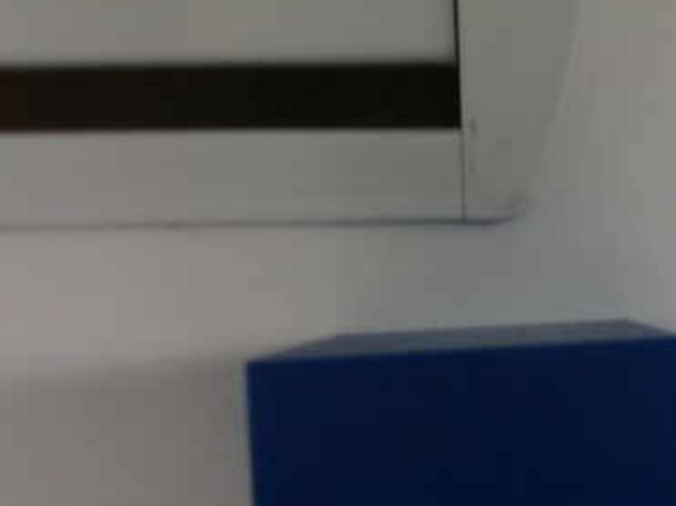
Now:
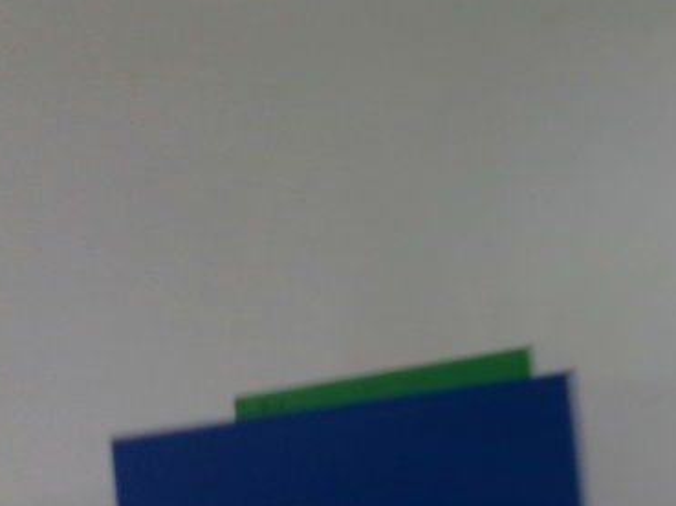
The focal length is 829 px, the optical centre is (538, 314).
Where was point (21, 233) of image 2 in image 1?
out of view
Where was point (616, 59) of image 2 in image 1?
out of view
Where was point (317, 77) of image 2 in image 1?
out of view
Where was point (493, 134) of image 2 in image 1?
out of view
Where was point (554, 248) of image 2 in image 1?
out of view
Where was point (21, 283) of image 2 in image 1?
out of view
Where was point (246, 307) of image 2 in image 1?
out of view
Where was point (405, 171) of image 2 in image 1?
out of view
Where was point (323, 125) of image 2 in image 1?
out of view
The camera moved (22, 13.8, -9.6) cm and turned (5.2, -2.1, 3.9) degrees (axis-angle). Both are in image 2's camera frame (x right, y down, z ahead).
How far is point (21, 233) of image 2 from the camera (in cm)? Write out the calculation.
In image 1: out of view, so can't triangulate
Depth by eye: about 23.3 cm
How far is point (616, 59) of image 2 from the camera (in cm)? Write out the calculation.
In image 1: out of view, so can't triangulate
Depth by eye: about 22.4 cm
